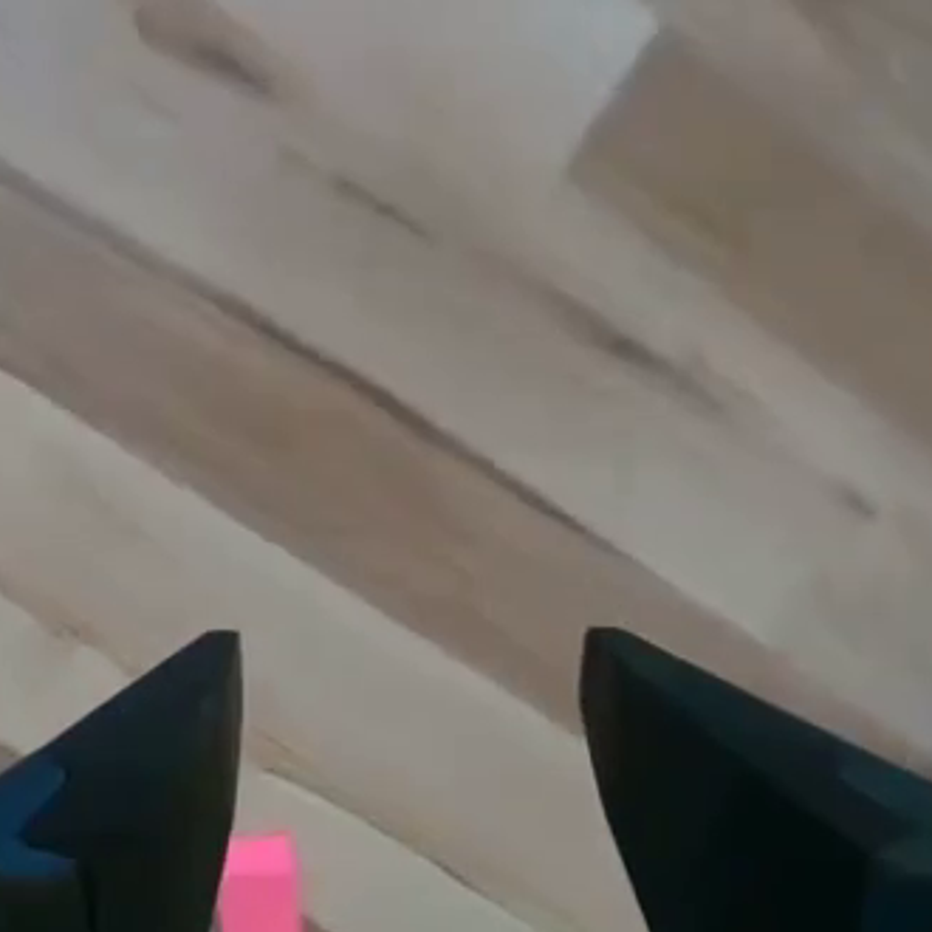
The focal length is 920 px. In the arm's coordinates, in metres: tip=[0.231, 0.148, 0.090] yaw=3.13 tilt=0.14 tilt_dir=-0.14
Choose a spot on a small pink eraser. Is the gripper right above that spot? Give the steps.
Small pink eraser: at (258, 888)
Going straight down, the gripper lands at: (447, 445)
Error right in the picture: about -0.045 m
Error up in the picture: about -0.121 m
Picture right, in the arm's axes = (cos(yaw), sin(yaw)) = (cos(3.13), sin(3.13)) = (-1.000, 0.012)
Picture up, in the arm's axes = (-sin(yaw), cos(yaw)) = (-0.012, -1.000)
Move = error right * picture right + error up * picture up = -0.045 * (-1.000, 0.012) + (-0.121) * (-0.012, -1.000) = (0.046, 0.120) m
New position = tip + move = (0.231, 0.148) + (0.046, 0.120) = (0.277, 0.268) m
Distance to move = sqrt(0.046^2 + 0.120^2) = 0.129 m
Lined up (within 0.02 m)? 0.129 >= 0.02, so no
